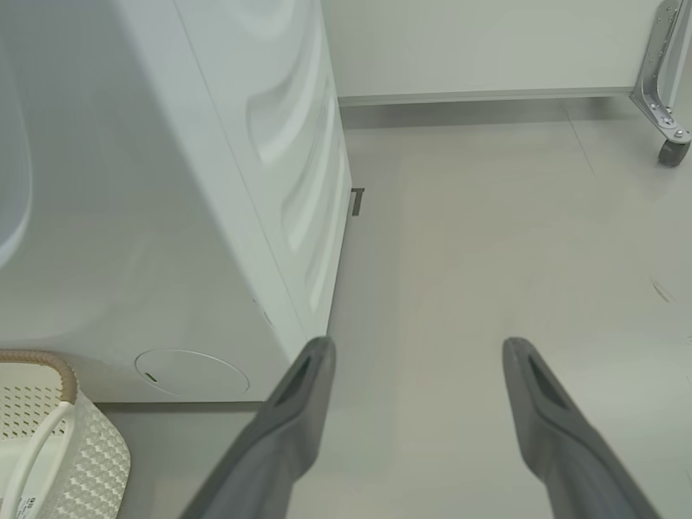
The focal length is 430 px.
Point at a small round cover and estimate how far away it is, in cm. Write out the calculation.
Pixel: (191, 372)
Edge pixels: (139, 375), (245, 375)
Apparent size = 245 - 139 = 106 px
Physical size ≈ 10.6 cm
Distance = focal length * physical size / apparent size = 430 * 10.6 / 106 = 43.0 cm
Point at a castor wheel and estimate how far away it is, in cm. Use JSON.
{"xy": [671, 152], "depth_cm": 69.7}
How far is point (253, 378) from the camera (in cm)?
41.4
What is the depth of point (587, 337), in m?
0.510
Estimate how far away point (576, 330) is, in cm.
51.8
